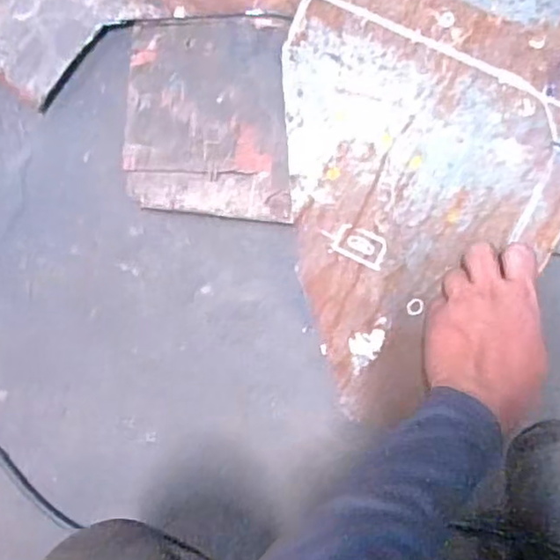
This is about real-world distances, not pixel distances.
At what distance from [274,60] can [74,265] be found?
258 millimetres

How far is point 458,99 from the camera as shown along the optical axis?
50.8 cm

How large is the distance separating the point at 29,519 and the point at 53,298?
0.709ft

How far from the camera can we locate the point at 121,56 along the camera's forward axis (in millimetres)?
562

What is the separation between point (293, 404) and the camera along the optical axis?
559 millimetres

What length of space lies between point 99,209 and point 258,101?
6.87 inches

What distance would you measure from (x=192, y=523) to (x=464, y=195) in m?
0.380

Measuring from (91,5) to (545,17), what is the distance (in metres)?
0.380

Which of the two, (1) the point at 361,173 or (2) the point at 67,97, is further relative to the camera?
(2) the point at 67,97

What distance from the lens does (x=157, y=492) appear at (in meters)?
0.572

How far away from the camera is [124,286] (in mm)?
584

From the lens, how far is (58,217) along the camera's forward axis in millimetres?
592

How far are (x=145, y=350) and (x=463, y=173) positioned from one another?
32.5 cm

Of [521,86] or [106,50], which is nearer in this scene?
[521,86]

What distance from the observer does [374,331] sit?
1.735ft

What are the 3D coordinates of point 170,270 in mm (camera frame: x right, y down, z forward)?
(-99, -7, 575)

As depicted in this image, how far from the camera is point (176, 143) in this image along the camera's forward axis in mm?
555

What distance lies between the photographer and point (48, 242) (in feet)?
1.949

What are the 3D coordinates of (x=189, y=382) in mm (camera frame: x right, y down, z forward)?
(-84, 96, 576)

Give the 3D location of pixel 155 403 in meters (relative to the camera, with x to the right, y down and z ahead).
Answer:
(-0.117, 0.117, 0.582)
